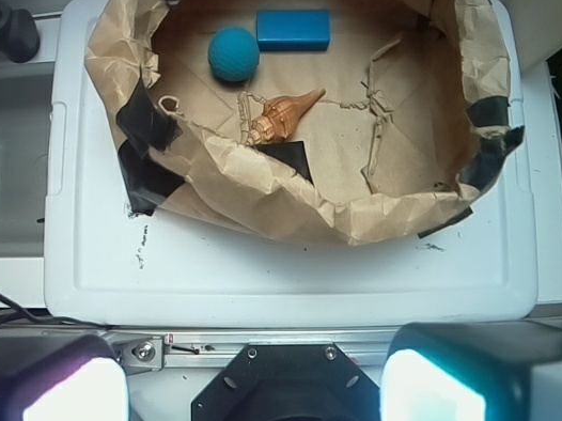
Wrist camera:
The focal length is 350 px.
Q1. Find the block. Give the pixel, then the depth in cm.
A1. (x=293, y=29), 33.1 centimeters

Q2. How far is pixel (x=372, y=103) from where the picture was taken in cm?
A2. 33.4 centimeters

Q3. Check whether the camera can see a ball. Reply YES or NO.
A3. YES

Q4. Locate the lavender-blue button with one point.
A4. Lavender-blue button not found

